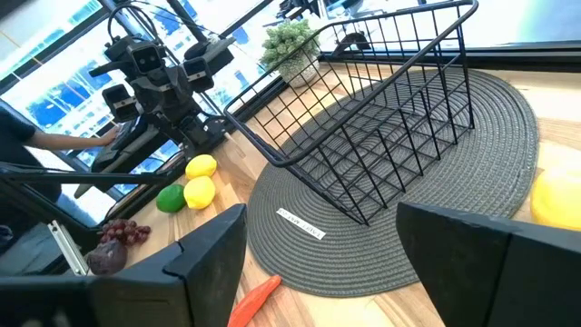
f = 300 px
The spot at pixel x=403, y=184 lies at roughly 314 mm from the camera.
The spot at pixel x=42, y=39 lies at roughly 2290 mm from the camera.
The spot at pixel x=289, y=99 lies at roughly 699 mm from the camera.
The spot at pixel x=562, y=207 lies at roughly 176 mm from the camera.
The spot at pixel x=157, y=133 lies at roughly 1103 mm from the camera.
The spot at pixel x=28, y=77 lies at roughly 2368 mm from the camera.
